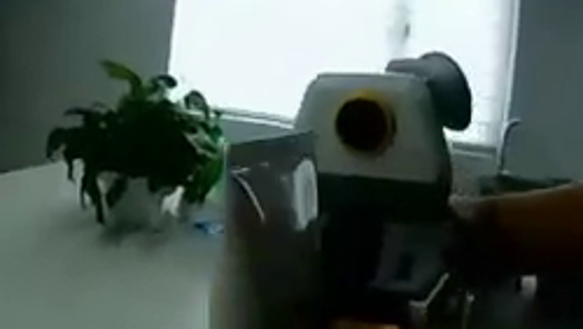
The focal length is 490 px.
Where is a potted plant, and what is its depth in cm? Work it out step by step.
Pixel: (141, 148)
Edge pixels: (83, 108), (203, 197)
Span in the image = √((203 - 83)² + (197 - 108)²) = 149 px
Real span ≈ 33.5 cm
Depth = focal length × real span / span in the image = 490 × 33.5 / 149 = 110.2 cm
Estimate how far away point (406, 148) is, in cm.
20.6
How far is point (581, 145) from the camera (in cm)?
208.7
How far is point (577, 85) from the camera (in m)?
2.061
